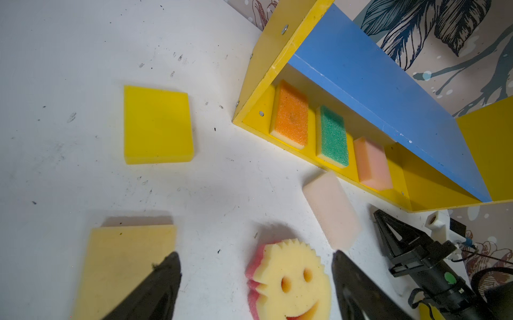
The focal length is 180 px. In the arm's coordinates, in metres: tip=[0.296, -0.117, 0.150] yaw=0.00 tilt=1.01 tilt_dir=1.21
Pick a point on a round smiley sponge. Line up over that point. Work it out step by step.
Round smiley sponge: at (289, 284)
Where the gripper would land: (192, 254)
Gap right in the picture ≈ 0.106 m
Gap up in the picture ≈ -0.031 m
Picture right, in the arm's axes = (cos(yaw), sin(yaw)) = (cos(0.00), sin(0.00)) = (1.000, 0.000)
Picture up, in the arm's axes = (-sin(yaw), cos(yaw)) = (0.000, 1.000)
Move = gap right × picture right + gap up × picture up = 0.106 × (1.000, 0.000) + (-0.031) × (0.000, 1.000) = (0.106, -0.031) m
Goal = tip + move = (0.296, -0.117) + (0.106, -0.031) = (0.402, -0.148) m
Length of the move = √(0.106² + (-0.031)²) = 0.110 m
Lined up to begin with (within 0.02 m)? 0.110 ≥ 0.02, so no
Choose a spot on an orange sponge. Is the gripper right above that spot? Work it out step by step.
Orange sponge: at (289, 120)
Where the gripper would land: (192, 254)
Gap right in the picture ≈ 0.130 m
Gap up in the picture ≈ 0.194 m
Picture right, in the arm's axes = (cos(yaw), sin(yaw)) = (cos(0.00), sin(0.00)) = (1.000, 0.000)
Picture up, in the arm's axes = (-sin(yaw), cos(yaw)) = (0.000, 1.000)
Move = gap right × picture right + gap up × picture up = 0.130 × (1.000, 0.000) + 0.194 × (0.000, 1.000) = (0.130, 0.194) m
Goal = tip + move = (0.296, -0.117) + (0.130, 0.194) = (0.426, 0.077) m
Length of the move = √(0.130² + 0.194²) = 0.234 m
Lined up (within 0.02 m)? 0.234 ≥ 0.02, so no
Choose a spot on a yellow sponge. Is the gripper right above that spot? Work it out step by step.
Yellow sponge: at (157, 114)
Where the gripper would land: (192, 254)
Gap right in the picture ≈ -0.066 m
Gap up in the picture ≈ 0.142 m
Picture right, in the arm's axes = (cos(yaw), sin(yaw)) = (cos(0.00), sin(0.00)) = (1.000, 0.000)
Picture up, in the arm's axes = (-sin(yaw), cos(yaw)) = (0.000, 1.000)
Move = gap right × picture right + gap up × picture up = -0.066 × (1.000, 0.000) + 0.142 × (0.000, 1.000) = (-0.066, 0.142) m
Goal = tip + move = (0.296, -0.117) + (-0.066, 0.142) = (0.230, 0.025) m
Length of the move = √((-0.066)² + 0.142²) = 0.157 m
Lined up (within 0.02 m)? 0.157 ≥ 0.02, so no
